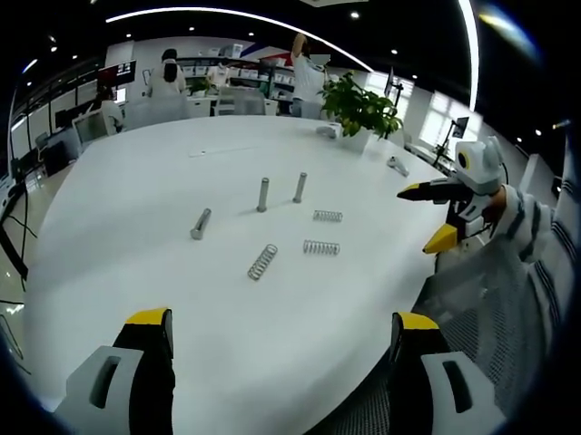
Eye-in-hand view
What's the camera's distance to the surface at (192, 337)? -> Around 14.6 cm.
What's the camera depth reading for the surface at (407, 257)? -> Its depth is about 29.6 cm.
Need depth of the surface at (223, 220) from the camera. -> I'd estimate 28.5 cm.
